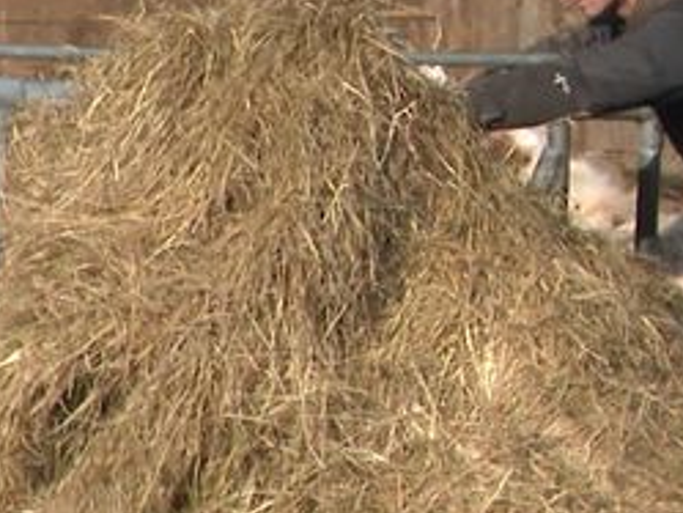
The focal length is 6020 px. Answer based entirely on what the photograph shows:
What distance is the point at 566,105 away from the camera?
1146 centimetres

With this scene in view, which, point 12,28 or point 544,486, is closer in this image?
point 544,486

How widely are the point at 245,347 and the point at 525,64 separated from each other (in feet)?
6.08

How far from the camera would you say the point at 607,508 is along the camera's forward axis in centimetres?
993

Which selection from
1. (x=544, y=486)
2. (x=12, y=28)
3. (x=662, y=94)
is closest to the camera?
(x=544, y=486)

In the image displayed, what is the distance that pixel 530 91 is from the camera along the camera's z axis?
11.5 meters

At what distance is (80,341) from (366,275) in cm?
56

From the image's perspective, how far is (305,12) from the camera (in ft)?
35.8

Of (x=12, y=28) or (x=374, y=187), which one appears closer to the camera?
(x=374, y=187)

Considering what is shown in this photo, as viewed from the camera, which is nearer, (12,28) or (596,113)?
(596,113)

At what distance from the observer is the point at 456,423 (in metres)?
10.3

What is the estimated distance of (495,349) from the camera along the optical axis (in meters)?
10.5

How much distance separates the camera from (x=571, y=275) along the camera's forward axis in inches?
426

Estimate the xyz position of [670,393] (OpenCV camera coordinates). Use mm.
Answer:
(581, 242, 10622)

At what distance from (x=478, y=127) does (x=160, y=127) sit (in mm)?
816

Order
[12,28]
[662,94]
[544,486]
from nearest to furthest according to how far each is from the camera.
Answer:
[544,486] < [662,94] < [12,28]

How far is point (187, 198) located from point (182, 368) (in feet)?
1.55

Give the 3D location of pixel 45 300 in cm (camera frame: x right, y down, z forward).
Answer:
(-52, 8, 1052)

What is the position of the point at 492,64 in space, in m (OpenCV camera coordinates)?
(0.32, -0.41, 12.89)

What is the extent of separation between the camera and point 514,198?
36.2ft

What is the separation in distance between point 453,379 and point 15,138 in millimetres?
1324

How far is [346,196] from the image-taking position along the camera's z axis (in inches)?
414

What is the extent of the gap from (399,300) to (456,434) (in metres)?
0.46
